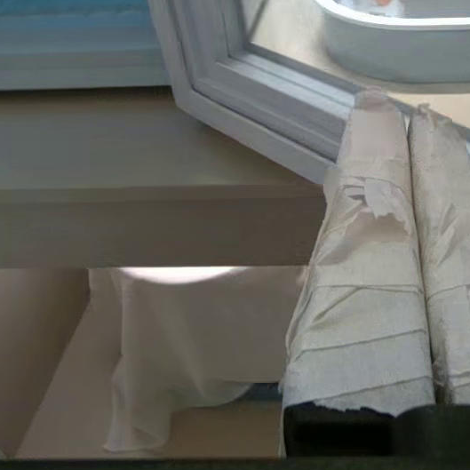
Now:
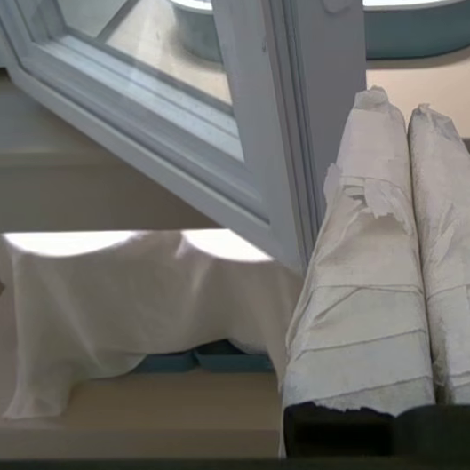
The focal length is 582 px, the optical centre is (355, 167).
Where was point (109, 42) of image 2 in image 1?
[296, 61]
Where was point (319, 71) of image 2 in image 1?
out of view
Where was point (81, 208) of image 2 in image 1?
[250, 241]
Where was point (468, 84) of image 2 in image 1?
out of view
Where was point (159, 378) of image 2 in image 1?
[263, 407]
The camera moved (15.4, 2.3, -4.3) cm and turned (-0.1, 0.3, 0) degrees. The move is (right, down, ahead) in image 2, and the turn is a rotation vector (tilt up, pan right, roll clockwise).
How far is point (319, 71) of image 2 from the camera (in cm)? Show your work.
Same point in image 1: out of view, so can't triangulate
Estimated depth ≈ 24.8 cm
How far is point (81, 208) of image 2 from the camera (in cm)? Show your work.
Same point in image 1: (250, 241)
Lens distortion: small
Without the rotation = (250, 241) rotated by (0.1, -0.3, 0) degrees = (247, 240)
Disparity in x = 247 − 81 = 166 px
Pixels from centre = 247 − 355 = -108 px
Depth = (focal length × move right − pixels from centre × move ahead) ÷ disparity = (582 × 15.4 − (-108) × (-4.3)) ÷ 166 = (8962.8 − 464.4) ÷ 166 = 8498.4 ÷ 166 = 51.2 cm
